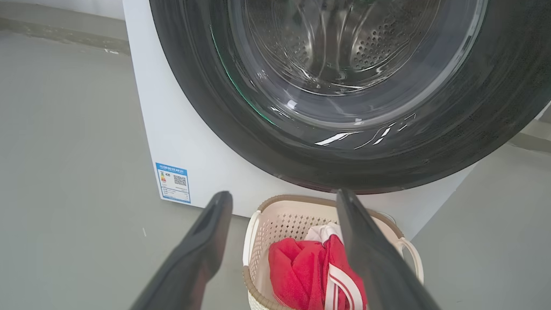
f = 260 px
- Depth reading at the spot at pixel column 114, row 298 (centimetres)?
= 45.3
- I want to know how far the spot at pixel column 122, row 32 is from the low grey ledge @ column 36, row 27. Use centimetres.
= 33.9
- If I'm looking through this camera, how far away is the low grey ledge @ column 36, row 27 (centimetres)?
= 102.9
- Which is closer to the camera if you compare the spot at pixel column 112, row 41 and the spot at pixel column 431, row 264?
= spot at pixel column 431, row 264
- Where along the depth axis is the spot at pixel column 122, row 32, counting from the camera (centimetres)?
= 107.1
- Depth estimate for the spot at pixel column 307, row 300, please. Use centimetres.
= 40.9
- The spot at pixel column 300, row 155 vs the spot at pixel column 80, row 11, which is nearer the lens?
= spot at pixel column 300, row 155
